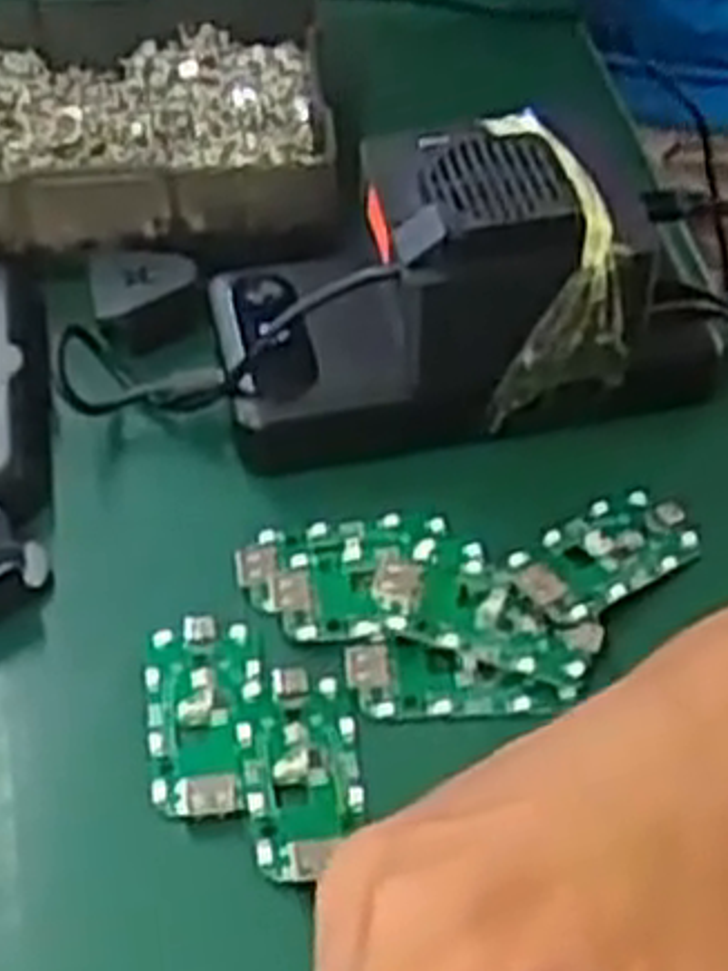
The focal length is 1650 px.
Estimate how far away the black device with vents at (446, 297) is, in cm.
50.9
